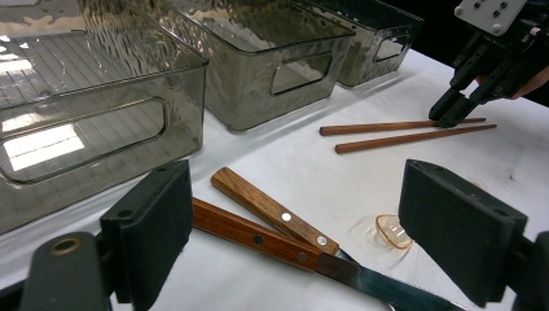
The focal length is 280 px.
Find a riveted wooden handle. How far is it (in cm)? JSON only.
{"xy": [227, 180], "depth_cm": 19.8}
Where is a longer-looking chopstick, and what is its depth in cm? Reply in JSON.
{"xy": [350, 147], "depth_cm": 26.4}
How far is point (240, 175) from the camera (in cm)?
21.8
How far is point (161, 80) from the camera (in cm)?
16.1
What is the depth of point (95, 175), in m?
0.17
